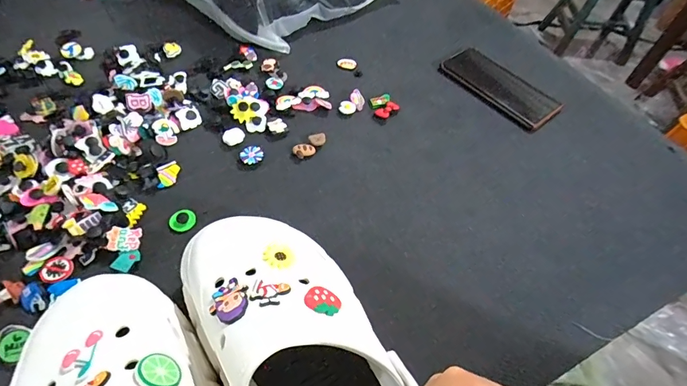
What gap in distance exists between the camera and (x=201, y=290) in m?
0.261

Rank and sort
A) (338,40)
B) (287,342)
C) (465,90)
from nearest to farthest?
(287,342) → (465,90) → (338,40)

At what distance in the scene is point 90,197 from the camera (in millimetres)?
369

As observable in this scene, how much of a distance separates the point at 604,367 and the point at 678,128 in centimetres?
75.3

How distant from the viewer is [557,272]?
1.235 feet

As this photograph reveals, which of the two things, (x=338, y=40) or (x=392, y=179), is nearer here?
(x=392, y=179)

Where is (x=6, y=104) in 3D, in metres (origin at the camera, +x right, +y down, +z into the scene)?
(-0.395, -0.104, 0.454)

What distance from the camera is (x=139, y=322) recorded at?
25.2cm

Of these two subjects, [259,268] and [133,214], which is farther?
[133,214]

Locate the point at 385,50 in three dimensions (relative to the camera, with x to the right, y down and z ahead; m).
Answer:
(0.063, -0.217, 0.587)

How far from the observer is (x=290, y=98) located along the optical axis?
48.5 centimetres

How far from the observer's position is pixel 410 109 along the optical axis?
50.3 cm

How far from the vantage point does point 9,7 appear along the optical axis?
0.562m

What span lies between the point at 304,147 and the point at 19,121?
1.071ft

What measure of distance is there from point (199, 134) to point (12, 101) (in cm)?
22.8

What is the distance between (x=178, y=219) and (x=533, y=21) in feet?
7.641

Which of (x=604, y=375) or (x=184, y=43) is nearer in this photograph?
(x=184, y=43)

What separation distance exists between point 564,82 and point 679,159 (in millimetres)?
183

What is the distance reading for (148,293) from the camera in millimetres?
281

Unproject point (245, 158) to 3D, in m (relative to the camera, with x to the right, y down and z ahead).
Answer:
(-0.108, -0.038, 0.425)

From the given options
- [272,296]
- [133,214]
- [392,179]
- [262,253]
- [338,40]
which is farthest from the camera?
[338,40]

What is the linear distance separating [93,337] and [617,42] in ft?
8.466

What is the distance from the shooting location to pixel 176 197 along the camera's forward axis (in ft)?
1.302
